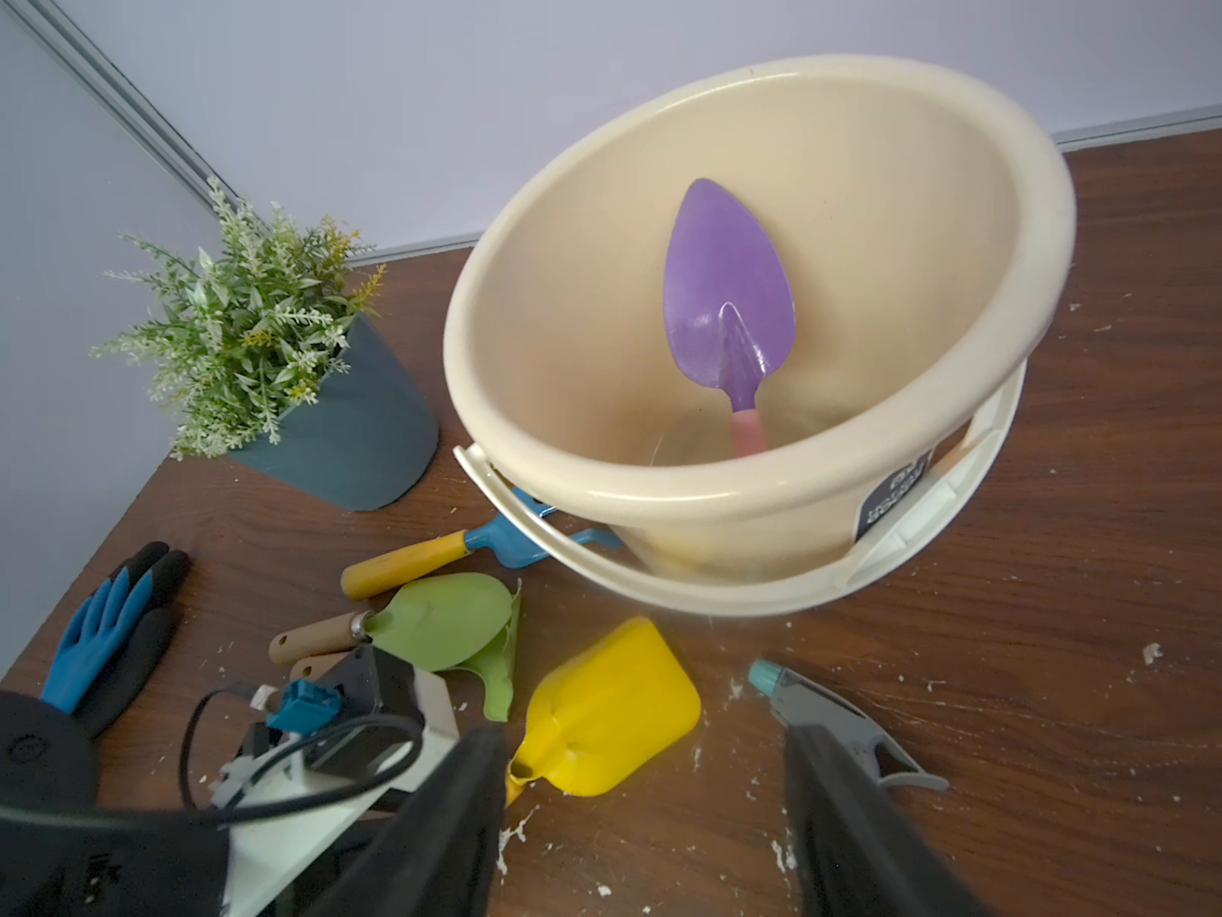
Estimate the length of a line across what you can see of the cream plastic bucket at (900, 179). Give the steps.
True span ≈ 23.0 cm
Opposite edges: (495, 220), (1011, 419)
Span in pixels = √((1011 - 495)² + (419 - 220)²) = 553 px
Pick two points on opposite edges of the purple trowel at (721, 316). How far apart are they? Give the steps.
True span ≈ 6.9 cm
Opposite edges: (665, 320), (794, 313)
Span in pixels = √((794 - 665)² + (320 - 313)²) = 129 px
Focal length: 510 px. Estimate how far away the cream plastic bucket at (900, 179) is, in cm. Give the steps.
Distance from the camera = focal length · true span / span in pixels = 510 · 23.0 / 553 = 21.2 cm
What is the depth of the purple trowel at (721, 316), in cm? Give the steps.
Distance from the camera = focal length · true span / span in pixels = 510 · 6.9 / 129 = 27.3 cm
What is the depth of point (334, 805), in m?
0.185
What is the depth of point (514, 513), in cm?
19.2
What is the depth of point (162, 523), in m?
0.557
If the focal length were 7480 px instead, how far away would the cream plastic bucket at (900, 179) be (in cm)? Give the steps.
Distance from the camera = focal length · true span / span in pixels = 7480 · 23.0 / 553 = 311.1 cm
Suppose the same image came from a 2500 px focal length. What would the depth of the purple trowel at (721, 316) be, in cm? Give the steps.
Distance from the camera = focal length · true span / span in pixels = 2500 · 6.9 / 129 = 133.7 cm
